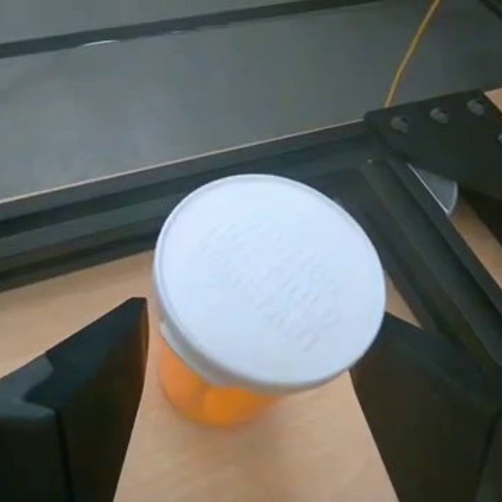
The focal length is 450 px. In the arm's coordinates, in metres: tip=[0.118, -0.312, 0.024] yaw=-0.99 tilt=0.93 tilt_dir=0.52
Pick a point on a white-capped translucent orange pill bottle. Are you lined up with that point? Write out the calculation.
White-capped translucent orange pill bottle: at (267, 310)
Where the gripper would land, going straight down: (248, 326)
Gap right in the picture ≈ -0.003 m
Gap up in the picture ≈ -0.010 m (measured in the arm's xy plane; from this camera angle, the point appears above the landing spot)
Picture right, in the arm's axes = (cos(yaw), sin(yaw)) = (cos(-0.99), sin(-0.99)) = (0.549, -0.836)
Picture up, in the arm's axes = (-sin(yaw), cos(yaw)) = (0.836, 0.549)
Move = gap right · picture right + gap up · picture up = -0.003 · (0.549, -0.836) + (-0.010) · (0.836, 0.549) = (-0.010, -0.003) m
Target = tip + move = (0.118, -0.312) + (-0.010, -0.003) = (0.108, -0.315) m
Length of the move = √((-0.010)² + (-0.003)²) = 0.010 m
Lined up (within 0.02 m)? 0.010 < 0.02, so yes
